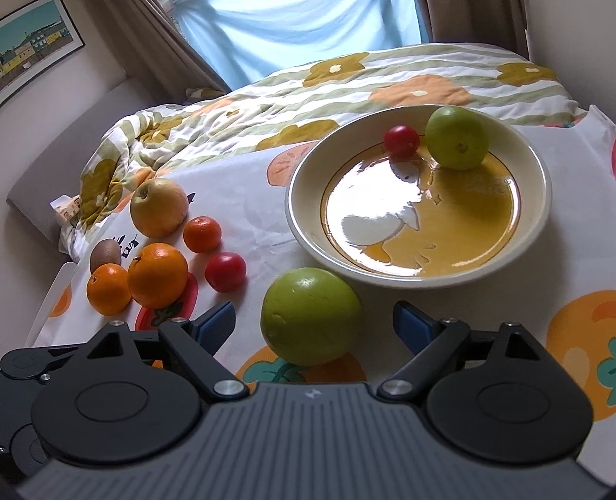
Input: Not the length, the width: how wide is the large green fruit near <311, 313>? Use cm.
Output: That'd be about 4.4 cm.
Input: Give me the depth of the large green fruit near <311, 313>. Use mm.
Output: The depth is 115 mm.
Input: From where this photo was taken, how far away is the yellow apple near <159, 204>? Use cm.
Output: I'd say 28.6 cm.
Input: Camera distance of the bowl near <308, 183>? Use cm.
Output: The bowl near <308, 183> sits about 23.9 cm away.
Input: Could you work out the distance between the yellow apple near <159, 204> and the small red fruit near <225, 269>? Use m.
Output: roughly 0.142 m
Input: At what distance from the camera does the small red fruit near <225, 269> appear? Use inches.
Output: Estimated at 8.4 in.
